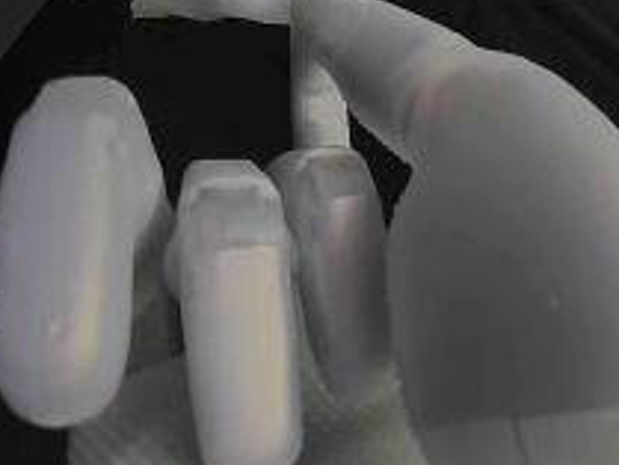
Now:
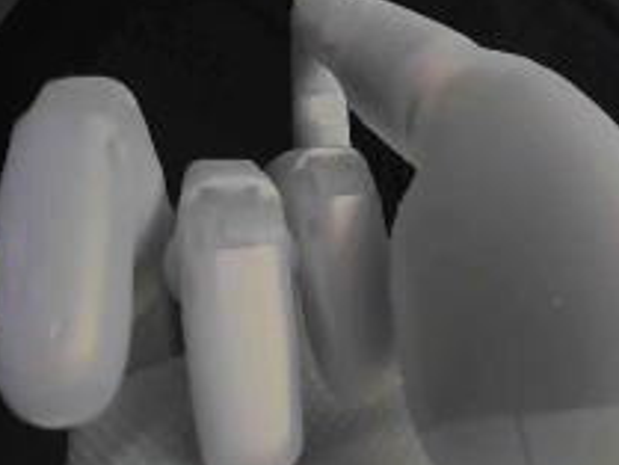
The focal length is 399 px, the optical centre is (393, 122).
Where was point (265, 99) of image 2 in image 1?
[268, 130]
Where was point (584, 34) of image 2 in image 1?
[585, 72]
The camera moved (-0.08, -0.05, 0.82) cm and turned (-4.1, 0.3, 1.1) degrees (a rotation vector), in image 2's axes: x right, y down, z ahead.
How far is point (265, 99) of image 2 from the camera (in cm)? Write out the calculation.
In image 1: (268, 130)
Lens distortion: small
With the camera's turn undone = (268, 130) rotated by (4.1, -0.3, -1.1) degrees = (265, 104)
Shift in y = 104 − 99 = 5 px, too small to triangulate
Depth by eye ≈ 54.2 cm
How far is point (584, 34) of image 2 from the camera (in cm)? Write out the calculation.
In image 1: (585, 72)
Lens distortion: too large to triangulate
Depth by eye ≈ 77.4 cm
